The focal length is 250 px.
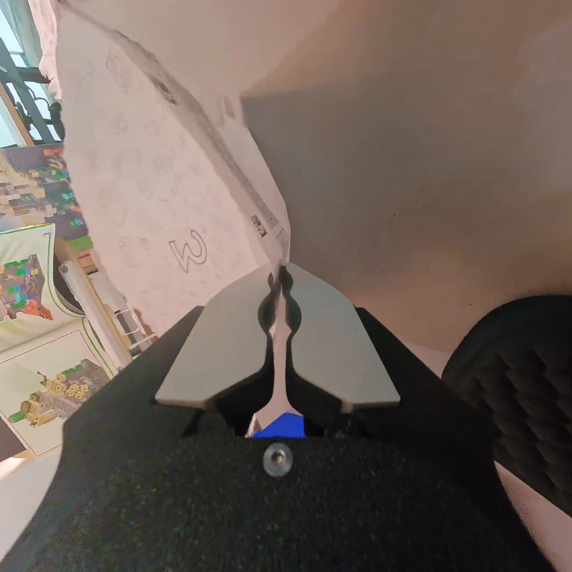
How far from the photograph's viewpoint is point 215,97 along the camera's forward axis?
24.8 cm

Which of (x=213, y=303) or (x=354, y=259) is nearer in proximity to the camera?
(x=213, y=303)

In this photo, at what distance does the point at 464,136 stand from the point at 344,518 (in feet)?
0.548

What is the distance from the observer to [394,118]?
0.149 m

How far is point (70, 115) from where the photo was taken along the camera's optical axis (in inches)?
4.94

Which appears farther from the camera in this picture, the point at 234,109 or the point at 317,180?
the point at 234,109

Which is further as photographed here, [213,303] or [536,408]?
[536,408]

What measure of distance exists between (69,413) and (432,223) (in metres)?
0.588

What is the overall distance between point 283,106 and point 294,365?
206mm

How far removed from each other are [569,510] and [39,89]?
115.39 inches

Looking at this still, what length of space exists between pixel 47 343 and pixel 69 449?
49.5 cm

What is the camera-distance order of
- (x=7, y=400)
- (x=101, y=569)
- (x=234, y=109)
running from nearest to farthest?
(x=101, y=569), (x=234, y=109), (x=7, y=400)

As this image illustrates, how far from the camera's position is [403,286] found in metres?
0.189

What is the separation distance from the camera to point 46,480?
124.44 inches

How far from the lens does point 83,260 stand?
52.7cm

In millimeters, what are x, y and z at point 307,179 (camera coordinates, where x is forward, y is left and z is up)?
(210, -18, 88)

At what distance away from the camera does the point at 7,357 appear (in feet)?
1.297

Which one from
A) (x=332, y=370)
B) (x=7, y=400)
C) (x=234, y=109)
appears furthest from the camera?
(x=7, y=400)

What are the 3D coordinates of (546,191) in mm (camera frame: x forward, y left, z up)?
(119, -121, 44)

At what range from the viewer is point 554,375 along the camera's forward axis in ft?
0.424

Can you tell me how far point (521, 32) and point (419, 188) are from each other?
69mm

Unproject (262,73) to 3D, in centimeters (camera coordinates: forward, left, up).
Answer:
(20.0, 1.9, 16.8)

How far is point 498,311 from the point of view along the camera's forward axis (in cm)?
14.7
